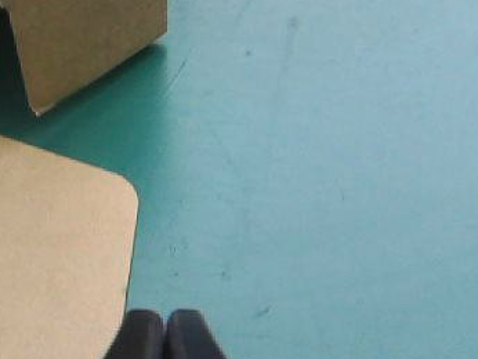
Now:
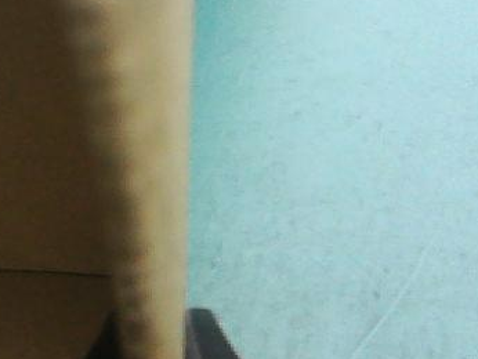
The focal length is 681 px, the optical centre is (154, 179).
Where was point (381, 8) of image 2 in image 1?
out of view
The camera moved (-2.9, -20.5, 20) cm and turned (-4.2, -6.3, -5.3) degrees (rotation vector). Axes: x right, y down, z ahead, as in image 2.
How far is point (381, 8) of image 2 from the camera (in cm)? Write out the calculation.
Match in image 1: out of view, so can't triangulate
Depth by eye: about 29.8 cm
